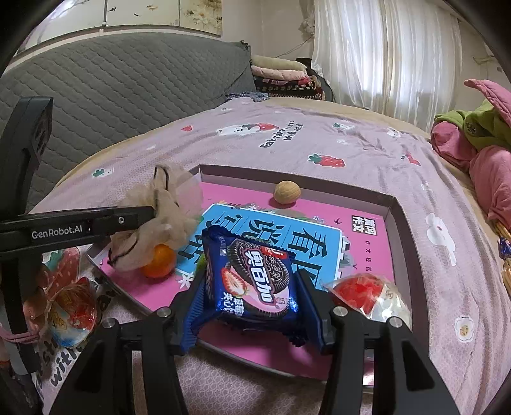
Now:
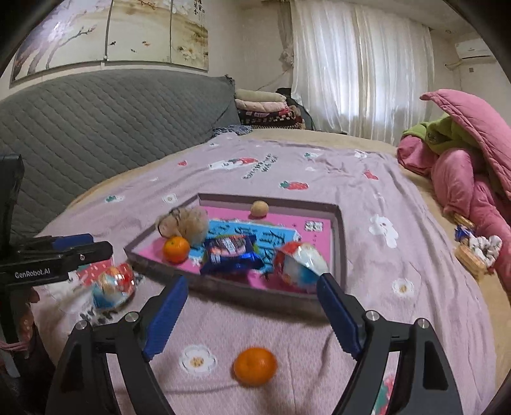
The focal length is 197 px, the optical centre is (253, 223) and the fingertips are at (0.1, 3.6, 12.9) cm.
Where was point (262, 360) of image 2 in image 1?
out of view
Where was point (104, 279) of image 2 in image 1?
[54, 307]
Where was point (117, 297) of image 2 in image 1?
[73, 334]
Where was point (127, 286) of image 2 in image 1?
[86, 319]
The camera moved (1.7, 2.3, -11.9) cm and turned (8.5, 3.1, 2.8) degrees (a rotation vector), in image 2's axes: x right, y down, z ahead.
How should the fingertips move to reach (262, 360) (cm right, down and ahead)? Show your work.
Same point in image 1: out of view, so can't triangulate
Depth by eye ≈ 13.2 cm
Right of the camera ≈ 0.7 cm
Down from the camera ≈ 11.2 cm
Offset = (right, down, depth) - fingertips = (0.7, 11.2, 13.2) - (0.1, 3.6, 12.9) = (0.6, 7.6, 0.3) cm
Between the fingers? no
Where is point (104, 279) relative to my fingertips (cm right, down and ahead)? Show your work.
Same point in image 1: (54, 307)
Lens distortion: too large to triangulate
Depth by eye ≈ 18.2 cm
Right of the camera ≈ -18.3 cm
Down from the camera ≈ 6.8 cm
Offset = (right, down, depth) - fingertips = (-18.3, 6.8, 18.2) - (0.1, 3.6, 12.9) = (-18.4, 3.2, 5.3) cm
Between the fingers? no
